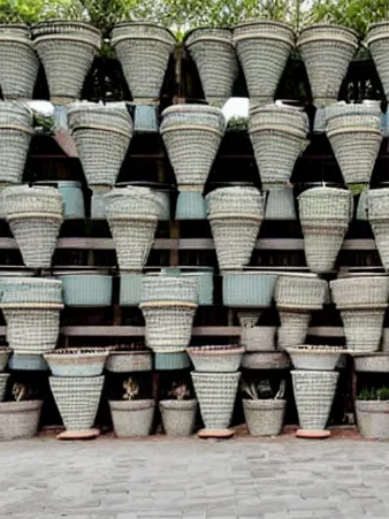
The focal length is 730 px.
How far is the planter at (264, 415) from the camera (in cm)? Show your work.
Edges: (243, 414), (285, 414)
Real size ≈ 25.4 cm
Size in pixels = 285 − 243 = 42 px
Distance = focal length × real size ÷ size in pixels = 730 × 25.4 ÷ 42 = 441.5 cm
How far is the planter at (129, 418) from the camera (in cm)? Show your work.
Edges: (109, 407), (155, 407)
Real size ≈ 28.3 cm
Size in pixels = 155 − 109 = 46 px
Distance = focal length × real size ÷ size in pixels = 730 × 28.3 ÷ 46 = 449.1 cm
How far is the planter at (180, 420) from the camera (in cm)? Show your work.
Edges: (159, 409), (197, 409)
Real size ≈ 23.8 cm
Size in pixels = 197 − 159 = 38 px
Distance = focal length × real size ÷ size in pixels = 730 × 23.8 ÷ 38 = 457.2 cm
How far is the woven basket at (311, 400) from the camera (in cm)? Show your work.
Edges: (314, 370), (314, 430)
Real size ≈ 36.4 cm
Size in pixels = 430 − 370 = 60 px
Distance = focal length × real size ÷ size in pixels = 730 × 36.4 ÷ 60 = 442.9 cm
